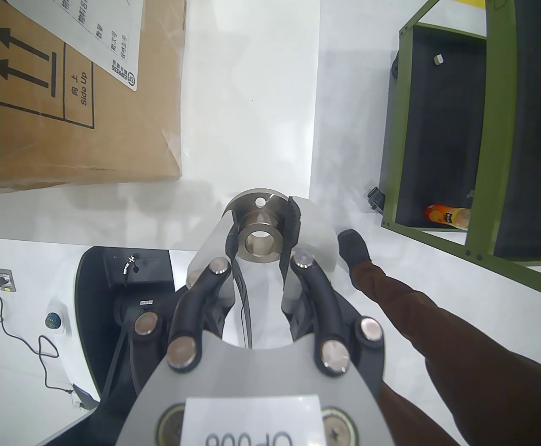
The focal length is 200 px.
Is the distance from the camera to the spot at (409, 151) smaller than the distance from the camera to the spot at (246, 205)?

no

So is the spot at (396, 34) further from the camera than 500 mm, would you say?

yes

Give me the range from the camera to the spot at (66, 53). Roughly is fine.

72 mm

